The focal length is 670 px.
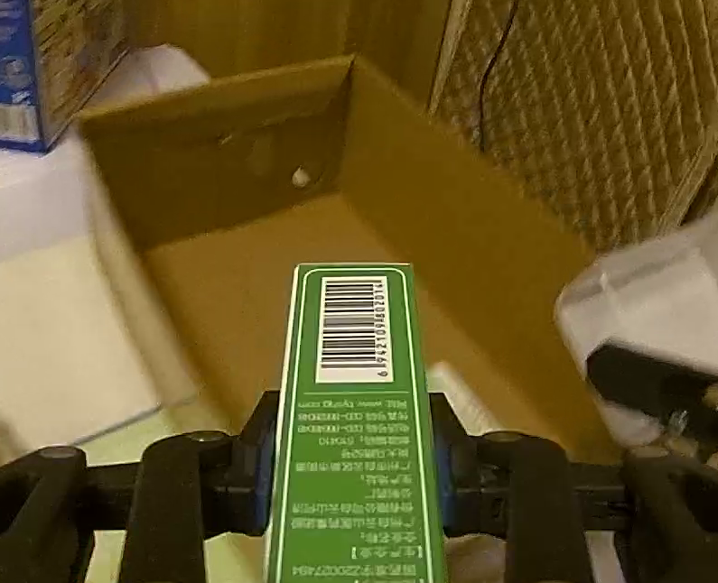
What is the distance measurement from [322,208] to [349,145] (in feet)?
0.18

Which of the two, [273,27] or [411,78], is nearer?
[273,27]

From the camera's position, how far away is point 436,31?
960 millimetres

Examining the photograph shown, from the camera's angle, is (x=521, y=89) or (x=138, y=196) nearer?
(x=138, y=196)

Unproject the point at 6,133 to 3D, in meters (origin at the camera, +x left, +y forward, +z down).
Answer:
(0.305, 0.515, -0.133)

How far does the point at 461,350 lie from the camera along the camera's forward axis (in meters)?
0.44

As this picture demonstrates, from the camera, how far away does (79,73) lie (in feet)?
1.86

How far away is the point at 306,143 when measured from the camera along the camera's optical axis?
0.48m

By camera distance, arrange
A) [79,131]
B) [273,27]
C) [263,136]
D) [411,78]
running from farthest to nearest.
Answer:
[411,78] > [273,27] > [263,136] > [79,131]

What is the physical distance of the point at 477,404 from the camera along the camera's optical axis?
0.41 metres

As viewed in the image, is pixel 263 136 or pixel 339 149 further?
pixel 339 149

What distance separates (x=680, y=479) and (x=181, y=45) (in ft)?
2.42

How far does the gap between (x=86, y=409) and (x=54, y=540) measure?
325mm

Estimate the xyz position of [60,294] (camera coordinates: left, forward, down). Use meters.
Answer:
(0.204, 0.431, 0.004)

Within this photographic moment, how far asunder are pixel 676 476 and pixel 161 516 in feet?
0.23

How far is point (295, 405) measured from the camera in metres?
0.12

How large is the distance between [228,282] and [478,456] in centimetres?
37.0

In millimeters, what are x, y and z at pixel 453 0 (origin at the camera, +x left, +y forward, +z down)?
(-141, 928, -430)

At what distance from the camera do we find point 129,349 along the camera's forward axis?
40.8cm

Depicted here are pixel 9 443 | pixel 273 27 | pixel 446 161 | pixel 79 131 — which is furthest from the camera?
pixel 273 27

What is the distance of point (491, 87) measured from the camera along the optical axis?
2.771 ft

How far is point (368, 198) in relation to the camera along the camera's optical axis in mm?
503

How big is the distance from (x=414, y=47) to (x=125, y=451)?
0.78 metres
